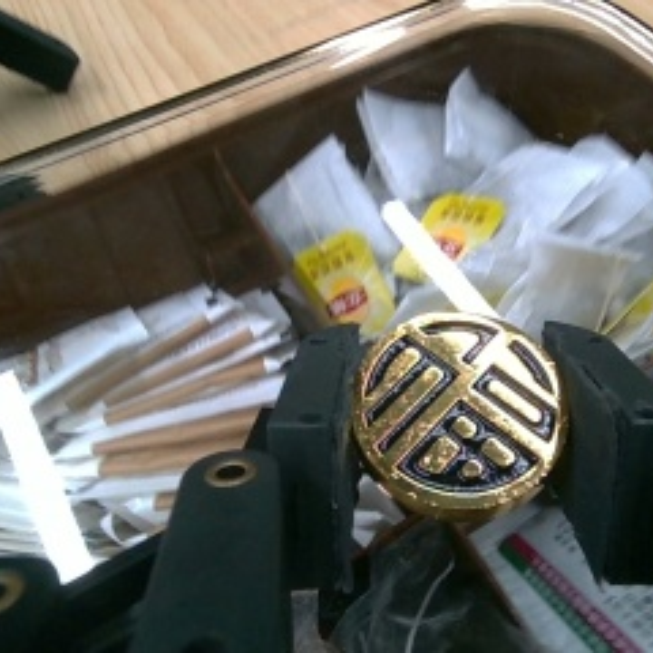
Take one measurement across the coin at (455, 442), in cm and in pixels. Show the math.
Actual size ≈ 3.2 cm
Edges: (446, 518), (472, 313)
Apparent size = √((472 - 446)² + (518 - 313)²) = 207 px
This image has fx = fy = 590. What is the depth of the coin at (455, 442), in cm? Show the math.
Distance = focal length × actual size / apparent size = 590 × 3.2 / 207 = 9.1 cm
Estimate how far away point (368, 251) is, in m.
0.177
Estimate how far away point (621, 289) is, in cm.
16.4
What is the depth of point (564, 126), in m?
0.210
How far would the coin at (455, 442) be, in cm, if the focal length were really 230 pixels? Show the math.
Distance = focal length × actual size / apparent size = 230 × 3.2 / 207 = 3.6 cm
